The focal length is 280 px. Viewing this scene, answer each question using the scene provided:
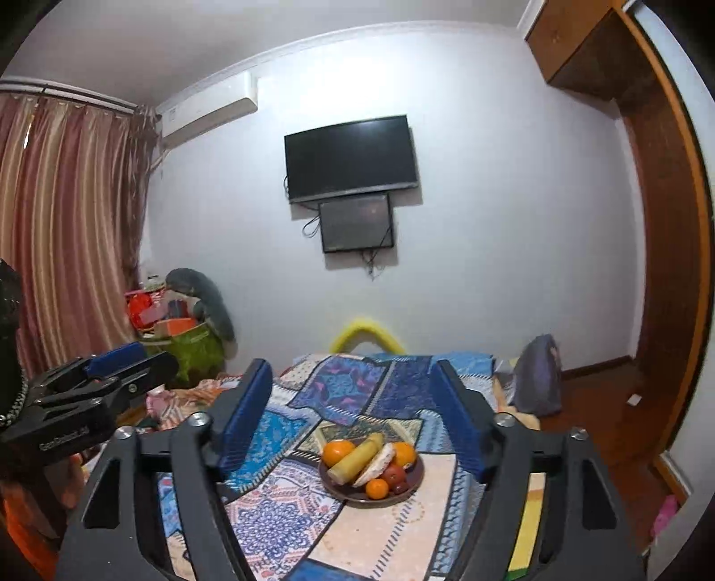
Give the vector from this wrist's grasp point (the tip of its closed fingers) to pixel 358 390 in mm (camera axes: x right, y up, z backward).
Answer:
(25, -226, -612)

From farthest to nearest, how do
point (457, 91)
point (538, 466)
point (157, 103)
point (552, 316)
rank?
1. point (157, 103)
2. point (552, 316)
3. point (457, 91)
4. point (538, 466)

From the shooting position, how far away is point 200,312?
1.615m

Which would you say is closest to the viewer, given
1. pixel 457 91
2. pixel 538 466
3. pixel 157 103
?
pixel 538 466

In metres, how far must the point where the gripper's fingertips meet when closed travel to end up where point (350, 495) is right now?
0.380

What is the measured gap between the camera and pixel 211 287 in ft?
5.374

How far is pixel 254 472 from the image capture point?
444mm

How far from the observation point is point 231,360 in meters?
1.842

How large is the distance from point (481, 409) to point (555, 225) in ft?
5.675

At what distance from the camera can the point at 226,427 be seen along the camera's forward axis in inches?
3.27

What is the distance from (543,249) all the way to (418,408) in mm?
1316

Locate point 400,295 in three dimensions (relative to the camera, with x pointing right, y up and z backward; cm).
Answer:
(28.8, 0.4, -153.8)

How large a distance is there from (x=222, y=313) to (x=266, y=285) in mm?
357

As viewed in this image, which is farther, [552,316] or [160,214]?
[160,214]

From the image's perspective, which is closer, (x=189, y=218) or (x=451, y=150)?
(x=451, y=150)

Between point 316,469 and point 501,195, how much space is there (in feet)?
5.099

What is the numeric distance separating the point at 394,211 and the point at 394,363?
0.919 metres

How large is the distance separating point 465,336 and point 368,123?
4.399 ft

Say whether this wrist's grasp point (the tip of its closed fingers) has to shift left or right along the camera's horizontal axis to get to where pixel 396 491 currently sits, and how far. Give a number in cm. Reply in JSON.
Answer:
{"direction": "right", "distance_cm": 7.5}

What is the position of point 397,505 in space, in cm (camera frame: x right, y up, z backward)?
(7.8, -34.3, -35.2)

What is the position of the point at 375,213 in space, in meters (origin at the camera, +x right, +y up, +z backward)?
(0.138, 0.434, -1.408)

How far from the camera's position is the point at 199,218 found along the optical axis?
1.701 m

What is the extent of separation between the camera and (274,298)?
1.686 metres

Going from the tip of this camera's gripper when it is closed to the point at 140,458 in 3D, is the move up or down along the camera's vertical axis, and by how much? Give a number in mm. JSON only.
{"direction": "down", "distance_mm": 22}

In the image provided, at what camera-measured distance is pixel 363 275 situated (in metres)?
1.560

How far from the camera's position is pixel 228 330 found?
1.690 m
